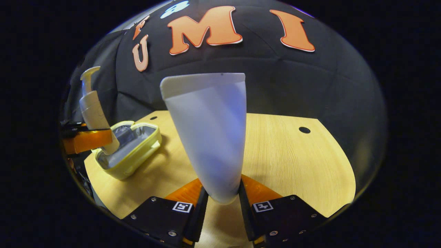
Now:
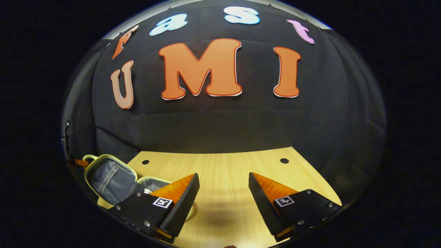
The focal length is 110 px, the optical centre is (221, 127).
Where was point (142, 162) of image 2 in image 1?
[151, 118]
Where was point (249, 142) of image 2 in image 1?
[260, 100]
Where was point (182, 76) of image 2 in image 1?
[186, 35]
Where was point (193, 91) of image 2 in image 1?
[195, 44]
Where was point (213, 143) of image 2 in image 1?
hidden
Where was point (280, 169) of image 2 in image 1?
[296, 138]
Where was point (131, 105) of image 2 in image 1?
[146, 66]
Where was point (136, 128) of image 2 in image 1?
[151, 87]
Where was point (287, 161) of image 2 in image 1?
[308, 131]
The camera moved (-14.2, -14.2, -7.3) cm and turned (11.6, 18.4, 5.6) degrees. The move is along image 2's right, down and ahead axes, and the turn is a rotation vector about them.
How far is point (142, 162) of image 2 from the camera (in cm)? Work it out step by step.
In image 1: (151, 118)
Lens distortion: too large to triangulate
Estimated depth ≈ 51.4 cm
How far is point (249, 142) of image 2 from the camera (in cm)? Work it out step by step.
In image 1: (260, 100)
Lens distortion: too large to triangulate
Estimated depth ≈ 57.5 cm
